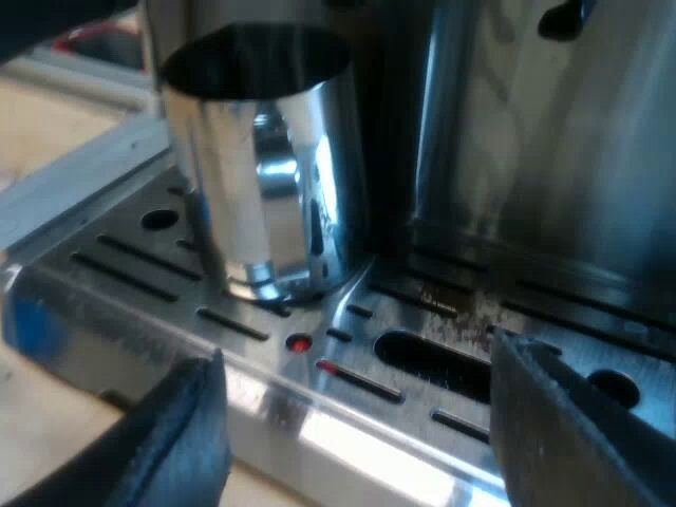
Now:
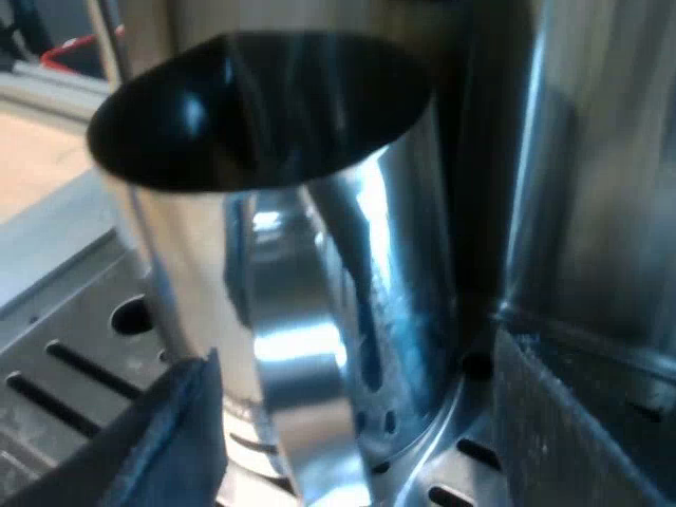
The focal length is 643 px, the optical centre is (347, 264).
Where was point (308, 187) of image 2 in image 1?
[282, 102]
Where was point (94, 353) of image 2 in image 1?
[130, 240]
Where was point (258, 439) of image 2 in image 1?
[245, 279]
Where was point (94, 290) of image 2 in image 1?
[126, 205]
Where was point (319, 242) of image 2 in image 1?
[289, 137]
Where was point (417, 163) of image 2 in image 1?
[341, 99]
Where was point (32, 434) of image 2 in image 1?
[92, 284]
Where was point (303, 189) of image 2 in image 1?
[279, 102]
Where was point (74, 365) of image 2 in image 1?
[117, 248]
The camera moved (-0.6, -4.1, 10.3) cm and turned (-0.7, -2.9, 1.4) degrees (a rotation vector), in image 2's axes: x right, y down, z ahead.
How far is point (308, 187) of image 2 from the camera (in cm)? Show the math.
In image 1: (282, 102)
Lens distortion: small
Corrected for the turn = (282, 102) rotated by (0.7, 2.9, -1.4) degrees = (311, 96)
Parallax in y = 96 - 187 = -91 px
Pixels from centre = 96 - 264 = -168 px
Depth = (focal length × move down - pixels from centre × move ahead) / parallax = (643 × (-4.1) - (-168) × 10.3) / (-91) = (-2636.3 - (-1730.4)) / (-91) = -905.9 / (-91) = 10.0 cm
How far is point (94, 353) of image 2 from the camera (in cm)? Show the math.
In image 1: (130, 240)
Lens distortion: small
Corrected for the turn = (130, 240) rotated by (0.7, 2.9, -1.4) degrees = (165, 237)
Parallax in y = 237 - 353 = -116 px
Pixels from centre = 237 - 264 = -27 px
Depth = (focal length × move down - pixels from centre × move ahead) / parallax = (643 × (-4.1) - (-27) × 10.3) / (-116) = (-2636.3 - (-278.1)) / (-116) = -2358.2 / (-116) = 20.3 cm
